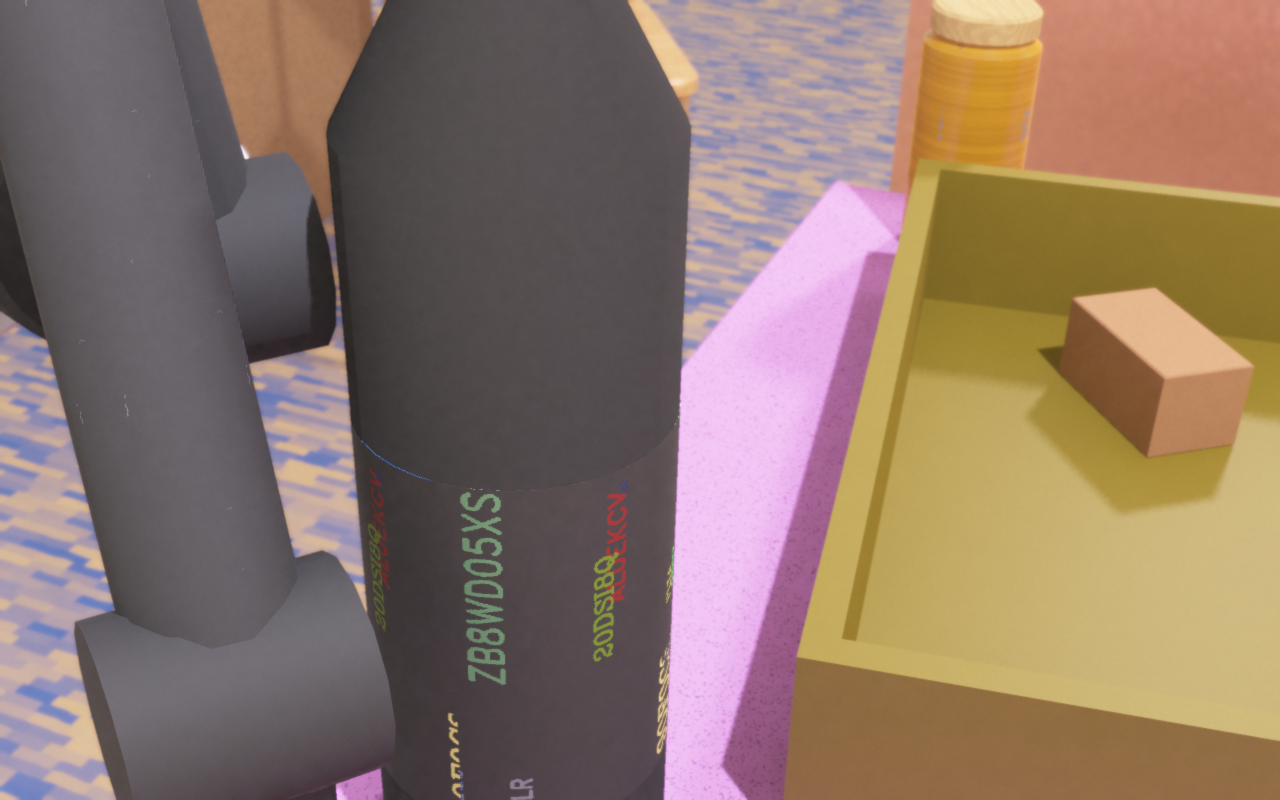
Going straight from the jar located at (976, 84) to the box located at (1155, 372) covers 21 centimetres.
Measured from the camera, the jar located at (976, 84) is 80 centimetres away.
In this photo, of the spot at pixel (1168, 755) and the box located at (1155, 372), the one closer to the camera is the spot at pixel (1168, 755).
The spot at pixel (29, 339) is at a depth of 246 centimetres.
Measured from the camera, the spot at pixel (683, 172) is 37 centimetres away.
